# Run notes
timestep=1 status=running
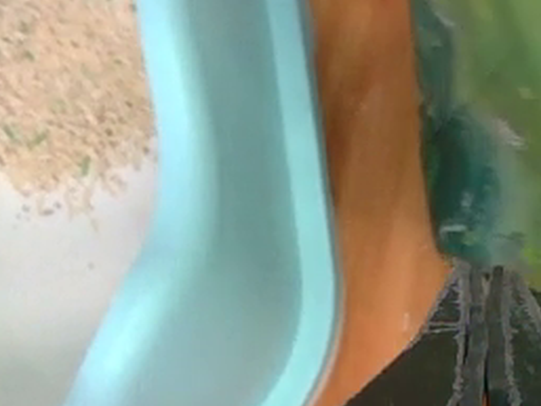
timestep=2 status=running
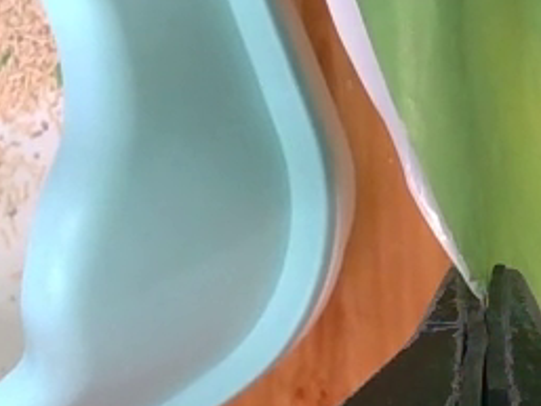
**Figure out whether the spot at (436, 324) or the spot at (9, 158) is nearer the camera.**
spot at (436, 324)

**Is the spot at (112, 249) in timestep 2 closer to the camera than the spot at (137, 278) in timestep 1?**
yes

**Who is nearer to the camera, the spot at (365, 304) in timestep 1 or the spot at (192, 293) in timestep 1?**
spot at (192, 293) in timestep 1

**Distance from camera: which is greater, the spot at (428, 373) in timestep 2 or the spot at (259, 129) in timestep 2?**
spot at (259, 129) in timestep 2

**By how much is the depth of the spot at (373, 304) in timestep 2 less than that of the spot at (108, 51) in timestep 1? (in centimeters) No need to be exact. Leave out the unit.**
11

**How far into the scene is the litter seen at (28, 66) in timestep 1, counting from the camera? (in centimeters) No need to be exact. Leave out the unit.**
54

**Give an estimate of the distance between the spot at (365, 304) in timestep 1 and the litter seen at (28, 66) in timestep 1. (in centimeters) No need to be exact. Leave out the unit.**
23

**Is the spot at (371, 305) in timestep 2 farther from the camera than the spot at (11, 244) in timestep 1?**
no

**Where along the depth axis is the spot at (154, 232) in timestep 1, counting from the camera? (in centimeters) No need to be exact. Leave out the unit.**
32

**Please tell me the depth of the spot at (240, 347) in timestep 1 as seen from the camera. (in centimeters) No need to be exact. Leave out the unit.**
34

